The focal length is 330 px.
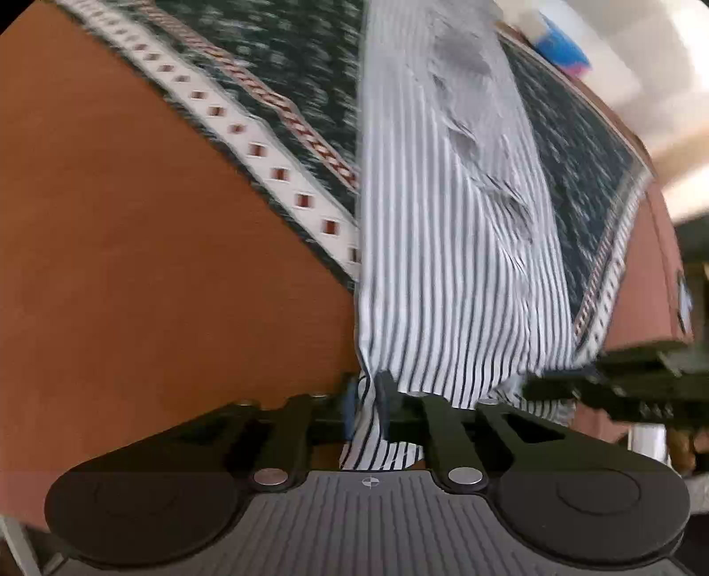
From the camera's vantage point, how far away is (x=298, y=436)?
7.6cm

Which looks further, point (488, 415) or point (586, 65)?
point (586, 65)

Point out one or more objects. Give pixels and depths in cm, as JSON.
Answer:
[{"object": "dark speckled rug", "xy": [283, 49], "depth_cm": 19.2}, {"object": "striped shirt", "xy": [448, 231], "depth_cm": 19.7}]

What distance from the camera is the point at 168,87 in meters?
0.150

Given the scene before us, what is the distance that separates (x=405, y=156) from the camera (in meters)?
0.202

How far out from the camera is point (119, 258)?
12.6 centimetres

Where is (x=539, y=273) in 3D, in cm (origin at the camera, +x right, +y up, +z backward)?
(13.5, 2.1, -23.2)

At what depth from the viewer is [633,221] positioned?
0.379 meters

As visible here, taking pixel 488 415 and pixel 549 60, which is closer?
pixel 488 415

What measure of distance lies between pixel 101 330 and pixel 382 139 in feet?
0.655

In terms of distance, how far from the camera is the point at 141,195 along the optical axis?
13.5cm

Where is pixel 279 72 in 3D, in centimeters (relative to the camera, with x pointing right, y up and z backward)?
(-5.9, 15.9, -18.5)

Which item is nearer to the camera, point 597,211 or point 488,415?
point 488,415

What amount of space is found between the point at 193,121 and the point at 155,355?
133 mm

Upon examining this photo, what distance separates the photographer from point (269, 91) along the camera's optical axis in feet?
0.587

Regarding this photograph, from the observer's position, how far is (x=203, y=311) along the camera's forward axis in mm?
142

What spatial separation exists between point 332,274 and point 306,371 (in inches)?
2.04

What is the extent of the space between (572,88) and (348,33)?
1.376 feet
